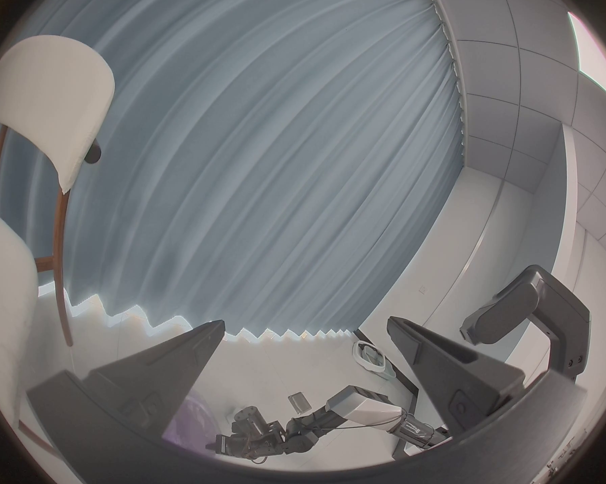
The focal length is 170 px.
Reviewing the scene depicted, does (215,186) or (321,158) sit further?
(321,158)

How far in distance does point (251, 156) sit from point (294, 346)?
1.232 m

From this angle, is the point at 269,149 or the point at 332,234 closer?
the point at 269,149

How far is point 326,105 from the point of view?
574 mm

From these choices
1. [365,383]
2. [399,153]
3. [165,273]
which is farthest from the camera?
[365,383]

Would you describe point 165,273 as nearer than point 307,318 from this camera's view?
Yes

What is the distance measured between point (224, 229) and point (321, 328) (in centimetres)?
117.5

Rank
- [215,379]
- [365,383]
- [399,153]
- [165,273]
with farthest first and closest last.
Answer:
[365,383]
[399,153]
[215,379]
[165,273]

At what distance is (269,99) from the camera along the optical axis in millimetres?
457

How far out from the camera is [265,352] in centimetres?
95.2

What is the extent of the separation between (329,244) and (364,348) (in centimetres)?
147.1

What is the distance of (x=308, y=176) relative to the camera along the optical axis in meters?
0.643

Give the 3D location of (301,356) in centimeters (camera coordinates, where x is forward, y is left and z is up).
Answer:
(111.1, 0.8, -81.3)

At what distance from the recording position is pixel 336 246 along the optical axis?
37.49 inches

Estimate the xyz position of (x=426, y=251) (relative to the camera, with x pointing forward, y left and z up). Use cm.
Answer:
(174.3, -141.1, -11.6)

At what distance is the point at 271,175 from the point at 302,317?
0.942 meters

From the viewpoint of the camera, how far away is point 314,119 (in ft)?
1.911

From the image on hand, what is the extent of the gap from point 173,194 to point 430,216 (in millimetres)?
2040

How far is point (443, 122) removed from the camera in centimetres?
95.9

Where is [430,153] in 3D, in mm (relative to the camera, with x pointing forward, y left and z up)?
(1036, -959, 656)

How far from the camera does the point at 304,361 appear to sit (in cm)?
107.5

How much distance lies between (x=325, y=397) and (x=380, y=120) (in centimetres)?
156.6

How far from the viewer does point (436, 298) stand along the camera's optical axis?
1.558 m
